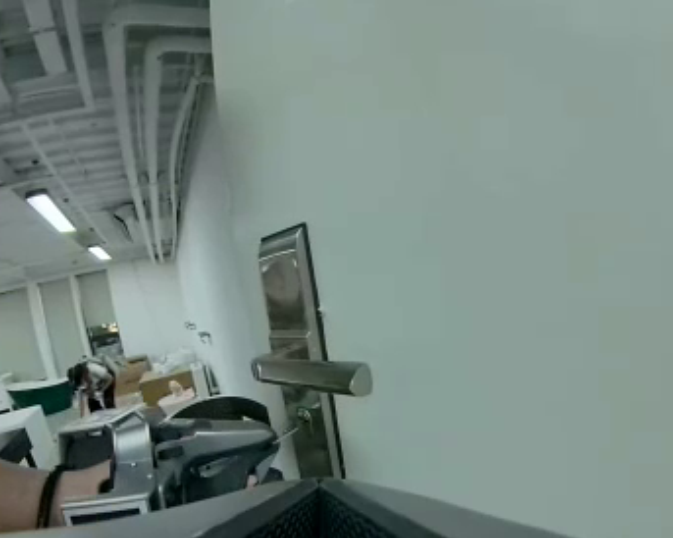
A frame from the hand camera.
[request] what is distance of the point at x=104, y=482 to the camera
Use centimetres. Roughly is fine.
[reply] 13 cm
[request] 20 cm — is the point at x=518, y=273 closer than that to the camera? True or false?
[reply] True
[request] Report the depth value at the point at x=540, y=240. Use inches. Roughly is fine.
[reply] 6 in
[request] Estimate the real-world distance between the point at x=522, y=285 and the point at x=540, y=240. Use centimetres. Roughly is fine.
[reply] 3 cm
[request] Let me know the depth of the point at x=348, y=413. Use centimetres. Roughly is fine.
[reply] 26 cm
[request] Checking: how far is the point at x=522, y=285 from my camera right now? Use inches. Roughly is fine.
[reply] 6 in
